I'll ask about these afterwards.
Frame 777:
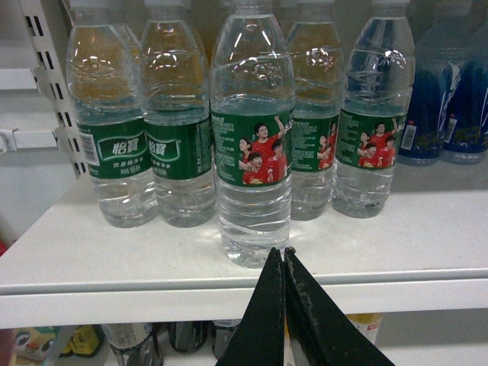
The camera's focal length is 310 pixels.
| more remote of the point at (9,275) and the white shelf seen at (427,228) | white shelf seen at (427,228) |
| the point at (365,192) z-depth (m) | 0.325 |
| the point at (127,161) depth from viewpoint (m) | 0.291 |
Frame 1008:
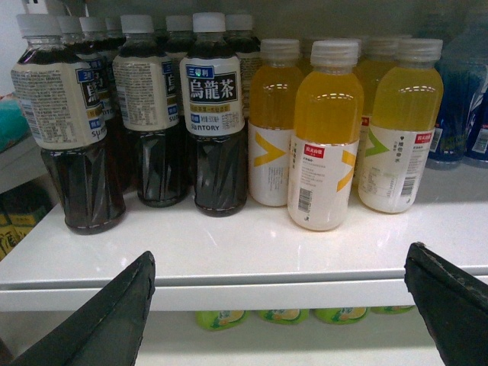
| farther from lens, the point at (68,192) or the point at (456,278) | point at (68,192) |
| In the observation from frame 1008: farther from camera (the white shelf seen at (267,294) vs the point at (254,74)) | point at (254,74) |
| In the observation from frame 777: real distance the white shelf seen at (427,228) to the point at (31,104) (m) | 0.615 |
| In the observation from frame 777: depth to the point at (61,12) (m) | 0.475 |
